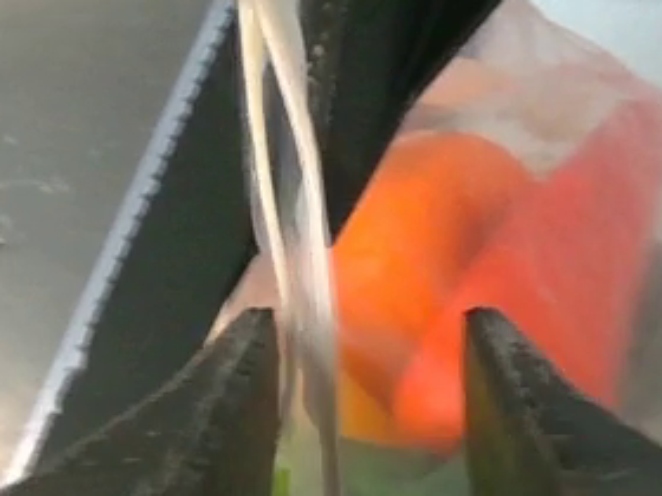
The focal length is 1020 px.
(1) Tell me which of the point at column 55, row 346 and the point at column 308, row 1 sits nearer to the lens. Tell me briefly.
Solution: The nearer one is the point at column 308, row 1.
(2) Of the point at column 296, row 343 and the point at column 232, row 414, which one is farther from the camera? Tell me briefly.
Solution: The point at column 296, row 343 is the farther one.
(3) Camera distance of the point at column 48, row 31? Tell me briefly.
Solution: Depth: 21.6 inches.
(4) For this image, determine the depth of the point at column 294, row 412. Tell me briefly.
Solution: It's roughly 5.7 inches from the lens.
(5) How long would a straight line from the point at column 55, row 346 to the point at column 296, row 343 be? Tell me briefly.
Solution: About 13.4 inches apart.
